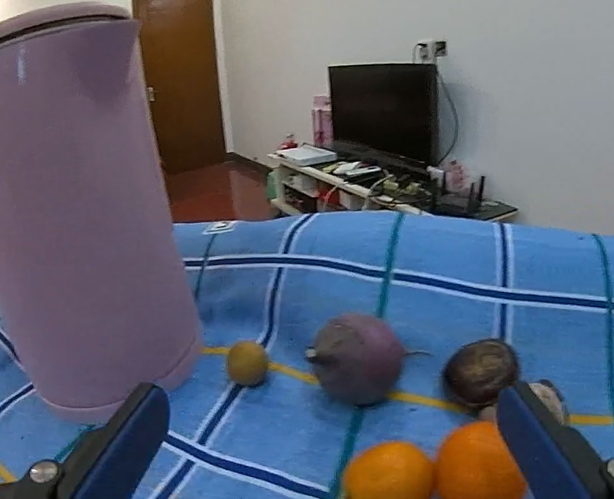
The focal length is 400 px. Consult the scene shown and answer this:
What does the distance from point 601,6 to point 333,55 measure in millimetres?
1666

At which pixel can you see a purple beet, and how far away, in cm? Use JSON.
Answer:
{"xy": [359, 358], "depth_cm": 19.3}

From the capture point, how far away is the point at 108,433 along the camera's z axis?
0.078m

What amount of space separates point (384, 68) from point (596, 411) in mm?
1789

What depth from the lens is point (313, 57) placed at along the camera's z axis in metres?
2.447

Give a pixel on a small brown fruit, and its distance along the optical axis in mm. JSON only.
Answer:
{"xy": [246, 362], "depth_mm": 226}

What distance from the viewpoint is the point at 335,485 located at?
0.160m

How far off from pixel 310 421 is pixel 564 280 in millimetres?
189

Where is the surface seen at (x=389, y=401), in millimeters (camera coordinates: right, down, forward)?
(47, 87, 209)

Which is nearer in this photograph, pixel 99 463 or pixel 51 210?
pixel 99 463

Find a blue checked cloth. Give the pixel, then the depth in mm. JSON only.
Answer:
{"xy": [536, 297], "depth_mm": 226}

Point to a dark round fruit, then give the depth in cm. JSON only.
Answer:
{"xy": [482, 371], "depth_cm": 19.1}

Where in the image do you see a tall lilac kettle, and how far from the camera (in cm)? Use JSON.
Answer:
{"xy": [65, 244], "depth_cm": 17.1}

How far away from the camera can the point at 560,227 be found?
1.251 metres

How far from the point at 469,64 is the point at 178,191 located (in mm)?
2884

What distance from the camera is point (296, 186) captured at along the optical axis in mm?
2315

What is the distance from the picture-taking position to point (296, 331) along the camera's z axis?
0.262 metres

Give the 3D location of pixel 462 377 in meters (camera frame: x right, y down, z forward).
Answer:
(0.085, 0.069, 0.195)

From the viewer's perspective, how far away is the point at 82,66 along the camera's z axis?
0.490ft

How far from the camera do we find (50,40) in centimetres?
13.4

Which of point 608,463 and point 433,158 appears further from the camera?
point 433,158

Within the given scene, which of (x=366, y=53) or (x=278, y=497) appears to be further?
(x=366, y=53)
